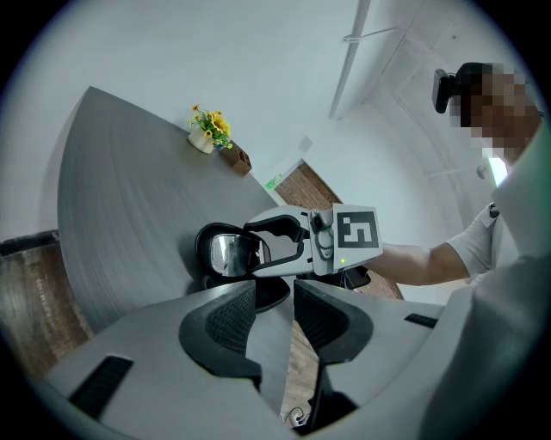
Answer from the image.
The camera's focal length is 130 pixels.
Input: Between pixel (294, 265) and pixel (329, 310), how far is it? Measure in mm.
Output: 112mm
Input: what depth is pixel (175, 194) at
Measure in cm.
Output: 20.8cm
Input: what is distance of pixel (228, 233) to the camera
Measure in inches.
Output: 7.0in
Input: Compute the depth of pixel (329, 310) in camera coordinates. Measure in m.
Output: 0.067m
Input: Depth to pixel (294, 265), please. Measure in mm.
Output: 178mm
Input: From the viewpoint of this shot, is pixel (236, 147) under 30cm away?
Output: nope
